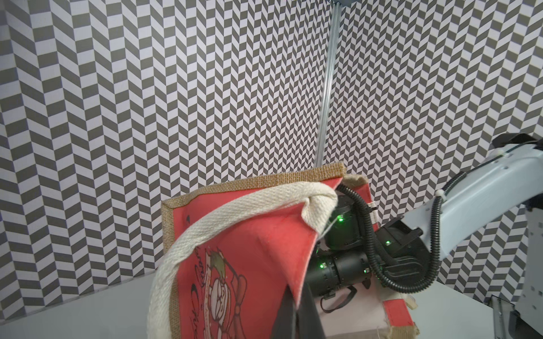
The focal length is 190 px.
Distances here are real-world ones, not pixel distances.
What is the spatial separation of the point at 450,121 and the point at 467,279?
0.48 m

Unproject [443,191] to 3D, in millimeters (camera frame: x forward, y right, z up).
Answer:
(254, 209, -12)

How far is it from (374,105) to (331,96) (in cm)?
21.2

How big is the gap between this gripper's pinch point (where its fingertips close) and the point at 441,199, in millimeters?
252

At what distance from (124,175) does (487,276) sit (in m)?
1.04

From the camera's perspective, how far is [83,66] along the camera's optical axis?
1.243 ft

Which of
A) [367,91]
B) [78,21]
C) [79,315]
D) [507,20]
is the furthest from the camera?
[367,91]

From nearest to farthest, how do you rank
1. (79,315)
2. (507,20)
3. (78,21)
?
(78,21)
(79,315)
(507,20)

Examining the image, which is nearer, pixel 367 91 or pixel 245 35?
pixel 245 35

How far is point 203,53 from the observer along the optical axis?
0.52m

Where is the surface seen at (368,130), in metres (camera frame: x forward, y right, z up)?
(0.787, 0.339, 0.197)

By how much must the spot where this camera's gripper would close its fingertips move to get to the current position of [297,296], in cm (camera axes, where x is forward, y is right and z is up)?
(-2.7, 0.4, 1.1)

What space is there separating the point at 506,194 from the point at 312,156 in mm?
746

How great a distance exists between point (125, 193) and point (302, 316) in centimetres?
57.2

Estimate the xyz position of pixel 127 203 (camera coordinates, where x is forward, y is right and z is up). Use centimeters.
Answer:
(47.5, -40.2, -5.3)

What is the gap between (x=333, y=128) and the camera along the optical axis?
0.91 metres

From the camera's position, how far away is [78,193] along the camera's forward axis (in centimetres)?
41.2

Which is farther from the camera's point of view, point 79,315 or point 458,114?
point 458,114

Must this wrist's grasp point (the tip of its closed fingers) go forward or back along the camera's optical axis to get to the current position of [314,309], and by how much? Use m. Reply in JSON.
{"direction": "back", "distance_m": 0.029}

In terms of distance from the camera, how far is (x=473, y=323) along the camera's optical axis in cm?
47.4

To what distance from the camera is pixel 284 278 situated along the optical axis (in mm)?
79

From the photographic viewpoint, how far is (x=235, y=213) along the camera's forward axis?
109mm

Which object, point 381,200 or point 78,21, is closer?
point 78,21

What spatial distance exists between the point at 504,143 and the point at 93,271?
834 mm

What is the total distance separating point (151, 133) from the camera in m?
0.48

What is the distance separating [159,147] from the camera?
497 mm

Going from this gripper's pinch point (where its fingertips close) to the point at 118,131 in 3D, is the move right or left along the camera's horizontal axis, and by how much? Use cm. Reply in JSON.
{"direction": "left", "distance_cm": 38.9}
